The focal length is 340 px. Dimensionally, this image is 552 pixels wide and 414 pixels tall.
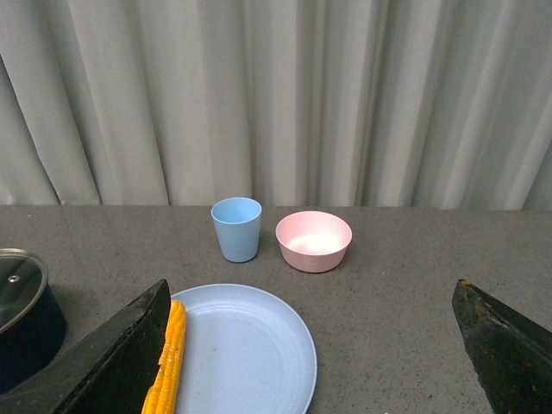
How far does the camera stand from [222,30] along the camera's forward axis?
54.2 centimetres

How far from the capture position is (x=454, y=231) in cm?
62.7

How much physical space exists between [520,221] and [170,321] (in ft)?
2.154

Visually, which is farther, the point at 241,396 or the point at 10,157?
the point at 10,157

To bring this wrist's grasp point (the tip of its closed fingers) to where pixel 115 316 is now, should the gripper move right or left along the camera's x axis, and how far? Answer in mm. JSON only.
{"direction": "left", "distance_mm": 46}

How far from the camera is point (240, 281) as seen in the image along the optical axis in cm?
51.2

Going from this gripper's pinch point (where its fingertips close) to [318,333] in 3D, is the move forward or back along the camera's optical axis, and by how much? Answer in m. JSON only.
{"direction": "forward", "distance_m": 0.328}

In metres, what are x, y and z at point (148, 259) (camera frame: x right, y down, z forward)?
(-0.208, 0.078, 0.558)

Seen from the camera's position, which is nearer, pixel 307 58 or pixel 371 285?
pixel 371 285

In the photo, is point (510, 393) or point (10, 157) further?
point (10, 157)

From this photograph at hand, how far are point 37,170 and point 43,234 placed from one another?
14.0 cm

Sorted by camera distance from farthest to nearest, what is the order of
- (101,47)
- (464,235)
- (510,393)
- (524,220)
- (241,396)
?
(524,220) → (464,235) → (101,47) → (241,396) → (510,393)

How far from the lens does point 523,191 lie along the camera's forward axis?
0.676 m

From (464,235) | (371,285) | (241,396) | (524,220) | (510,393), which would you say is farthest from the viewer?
(524,220)

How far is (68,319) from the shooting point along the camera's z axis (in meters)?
0.451

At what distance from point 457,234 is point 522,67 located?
0.305 m

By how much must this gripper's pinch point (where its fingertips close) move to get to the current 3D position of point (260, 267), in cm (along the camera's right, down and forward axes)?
(-3.2, 6.6, 43.9)

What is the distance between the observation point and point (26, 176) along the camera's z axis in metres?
0.675

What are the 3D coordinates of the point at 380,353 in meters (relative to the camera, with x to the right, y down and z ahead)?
(0.123, 0.167, 0.403)

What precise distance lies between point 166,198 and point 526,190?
28.54 inches

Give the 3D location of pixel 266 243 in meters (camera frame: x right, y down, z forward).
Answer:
(-0.018, 0.056, 0.595)

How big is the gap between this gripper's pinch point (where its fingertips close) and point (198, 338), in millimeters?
357

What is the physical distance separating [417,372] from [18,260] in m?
0.497

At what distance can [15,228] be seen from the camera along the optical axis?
0.636 m

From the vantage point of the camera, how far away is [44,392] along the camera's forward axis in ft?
0.196

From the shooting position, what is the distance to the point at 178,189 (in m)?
0.702

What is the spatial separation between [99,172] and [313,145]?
1.416ft
